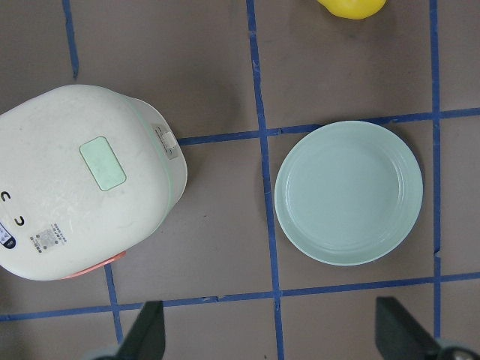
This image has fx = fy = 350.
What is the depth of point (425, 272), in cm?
51.2
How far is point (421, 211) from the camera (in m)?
0.50
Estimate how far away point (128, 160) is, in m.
0.31
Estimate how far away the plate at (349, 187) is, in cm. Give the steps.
Real size ≈ 20.3 cm
Opposite edges: (274, 193), (422, 193)
Size in the image = 422 - 274 = 148 px
Depth = focal length · real size / size in the image = 350 · 20.3 / 148 = 48.0 cm
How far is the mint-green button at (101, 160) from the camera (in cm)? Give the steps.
Real size ≈ 4.4 cm
Opposite edges: (91, 141), (115, 186)
Size in the image = √((115 - 91)² + (186 - 141)²) = 51 px
Depth = focal length · real size / size in the image = 350 · 4.4 / 51 = 30.2 cm
